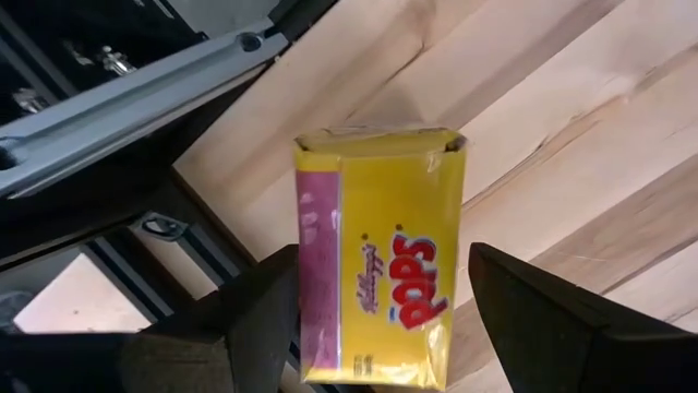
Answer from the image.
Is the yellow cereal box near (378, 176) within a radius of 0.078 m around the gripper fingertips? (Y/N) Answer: Y
